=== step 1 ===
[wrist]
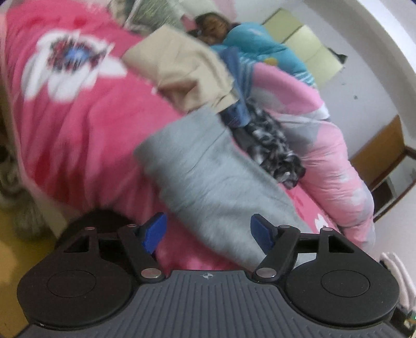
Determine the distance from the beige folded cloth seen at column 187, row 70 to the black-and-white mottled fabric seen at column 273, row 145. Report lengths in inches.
12.7
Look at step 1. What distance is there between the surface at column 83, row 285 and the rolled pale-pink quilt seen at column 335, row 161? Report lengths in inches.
34.2
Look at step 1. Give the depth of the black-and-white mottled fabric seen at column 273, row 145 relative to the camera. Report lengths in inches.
21.5
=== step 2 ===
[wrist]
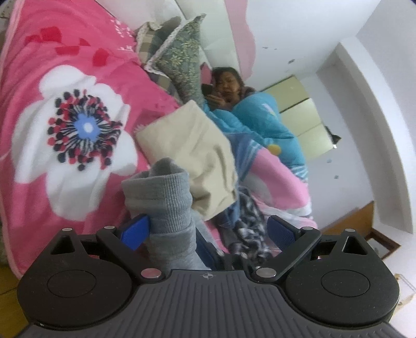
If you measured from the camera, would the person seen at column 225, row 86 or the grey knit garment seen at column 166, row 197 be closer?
grey knit garment
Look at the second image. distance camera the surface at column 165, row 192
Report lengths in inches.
5.2
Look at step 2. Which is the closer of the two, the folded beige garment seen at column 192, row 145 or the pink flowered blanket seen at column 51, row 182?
pink flowered blanket
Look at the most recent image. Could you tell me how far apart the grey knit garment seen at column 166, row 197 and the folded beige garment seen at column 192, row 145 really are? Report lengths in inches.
9.9
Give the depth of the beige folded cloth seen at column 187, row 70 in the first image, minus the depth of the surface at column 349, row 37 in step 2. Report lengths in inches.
-42.1
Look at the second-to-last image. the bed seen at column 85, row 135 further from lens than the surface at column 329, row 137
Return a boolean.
false
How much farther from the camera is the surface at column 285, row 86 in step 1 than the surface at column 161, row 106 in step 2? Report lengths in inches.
5.6
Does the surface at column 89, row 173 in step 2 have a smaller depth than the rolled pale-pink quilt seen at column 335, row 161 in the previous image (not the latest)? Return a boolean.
true
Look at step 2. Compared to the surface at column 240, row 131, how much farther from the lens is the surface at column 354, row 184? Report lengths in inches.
60.9
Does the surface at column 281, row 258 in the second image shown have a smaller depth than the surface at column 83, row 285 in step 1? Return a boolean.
false
